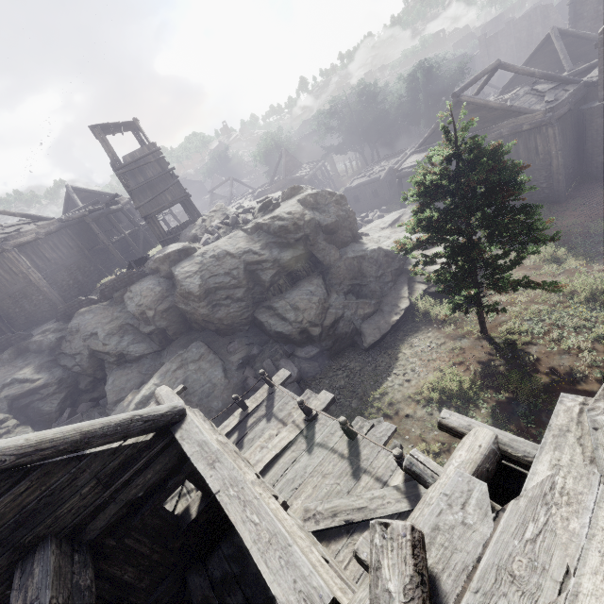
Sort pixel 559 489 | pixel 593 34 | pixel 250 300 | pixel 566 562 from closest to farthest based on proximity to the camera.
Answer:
pixel 566 562 → pixel 559 489 → pixel 250 300 → pixel 593 34

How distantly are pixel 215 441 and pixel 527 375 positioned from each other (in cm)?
1009

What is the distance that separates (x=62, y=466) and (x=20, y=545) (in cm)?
114

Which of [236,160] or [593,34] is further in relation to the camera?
[236,160]

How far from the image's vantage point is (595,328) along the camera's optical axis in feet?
33.7

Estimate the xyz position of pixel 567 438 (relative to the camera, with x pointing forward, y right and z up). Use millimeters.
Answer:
(3141, 2763, -1418)

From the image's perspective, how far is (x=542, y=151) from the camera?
1805cm

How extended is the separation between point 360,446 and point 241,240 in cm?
1187

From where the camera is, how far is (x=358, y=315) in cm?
1465

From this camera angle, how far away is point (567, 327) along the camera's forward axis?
429 inches

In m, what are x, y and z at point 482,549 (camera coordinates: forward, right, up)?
(2.52, 1.51, -2.07)

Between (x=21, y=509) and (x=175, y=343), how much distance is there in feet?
40.1

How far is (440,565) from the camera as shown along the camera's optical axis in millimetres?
2484

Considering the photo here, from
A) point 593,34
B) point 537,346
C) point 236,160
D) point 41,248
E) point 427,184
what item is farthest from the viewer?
point 236,160

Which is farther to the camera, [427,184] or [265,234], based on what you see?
[265,234]

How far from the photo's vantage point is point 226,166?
7588 centimetres

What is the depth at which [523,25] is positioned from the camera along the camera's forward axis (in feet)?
191

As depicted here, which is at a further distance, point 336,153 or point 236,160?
point 236,160

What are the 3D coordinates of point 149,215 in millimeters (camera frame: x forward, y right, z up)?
(22094, -11150, 6317)

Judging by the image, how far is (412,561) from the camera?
222 centimetres

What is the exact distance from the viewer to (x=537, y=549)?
7.95 ft

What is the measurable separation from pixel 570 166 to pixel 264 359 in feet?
73.3

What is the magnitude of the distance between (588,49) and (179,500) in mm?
39066
